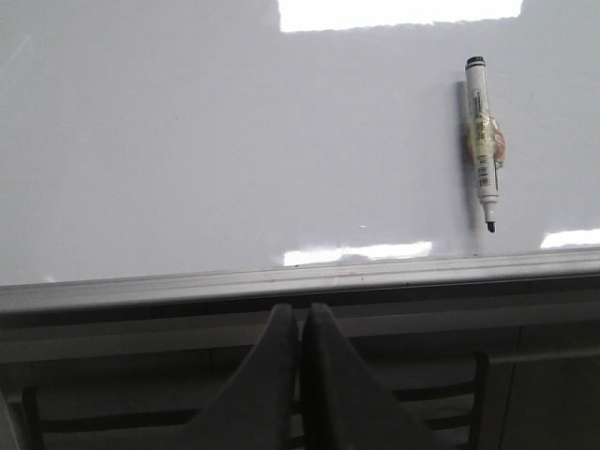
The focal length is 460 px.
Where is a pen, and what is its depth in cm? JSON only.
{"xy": [482, 124], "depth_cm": 34.7}
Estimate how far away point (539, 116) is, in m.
0.38
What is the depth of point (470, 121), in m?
0.36
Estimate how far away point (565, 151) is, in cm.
37.1
